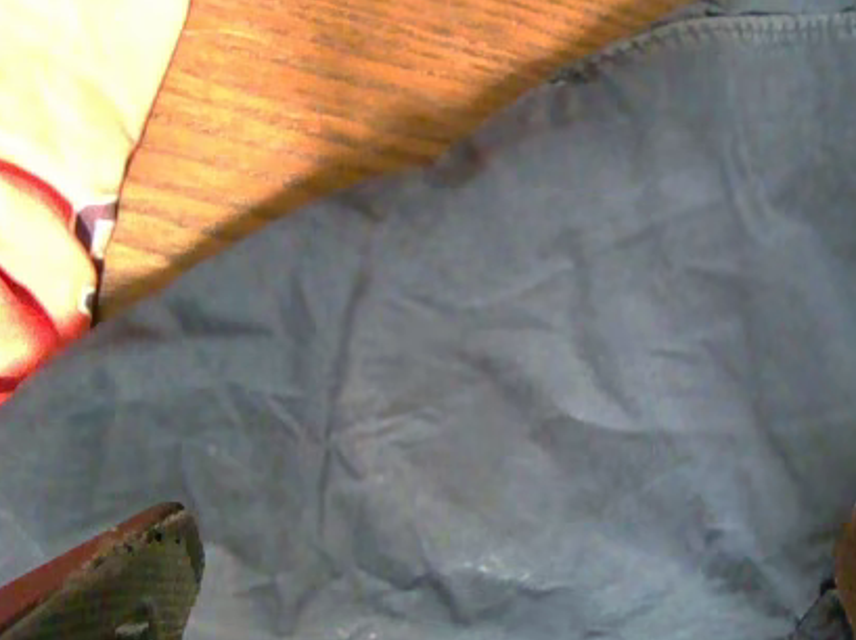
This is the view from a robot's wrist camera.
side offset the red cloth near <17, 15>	left 15.2 cm
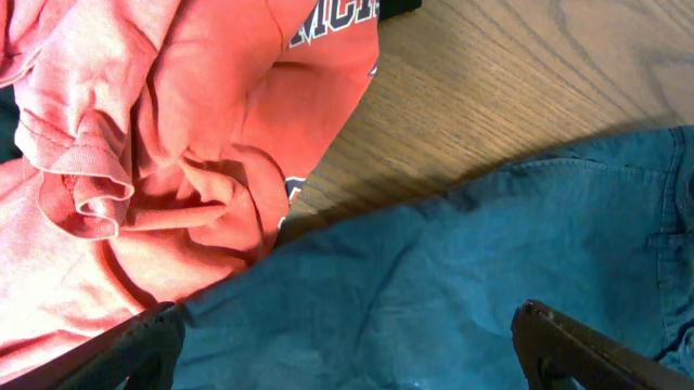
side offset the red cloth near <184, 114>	left 8.6 cm
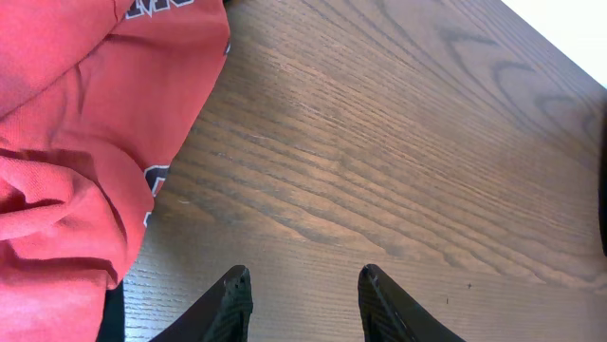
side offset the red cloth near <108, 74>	left 11.0 cm
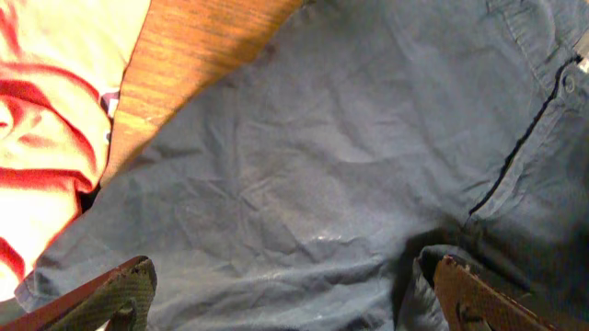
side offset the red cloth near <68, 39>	left 15.0 cm
